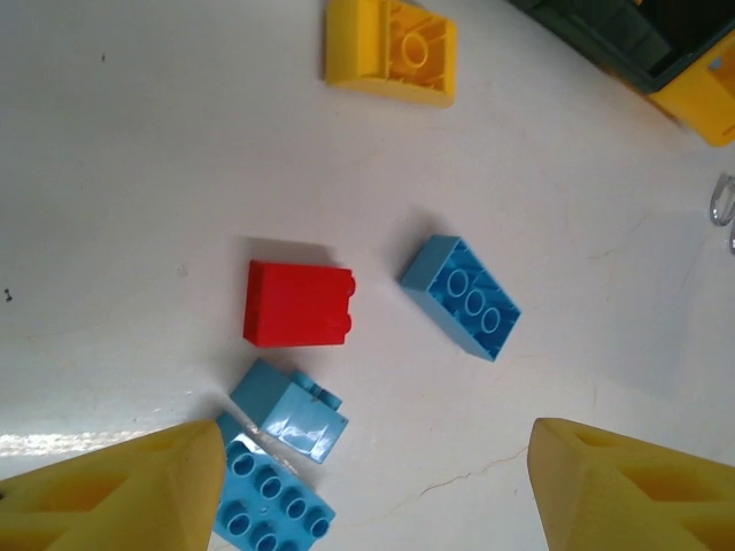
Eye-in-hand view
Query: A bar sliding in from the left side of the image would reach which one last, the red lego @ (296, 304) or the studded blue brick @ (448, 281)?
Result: the studded blue brick
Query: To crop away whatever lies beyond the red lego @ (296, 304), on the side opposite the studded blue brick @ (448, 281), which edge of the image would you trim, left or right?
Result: left
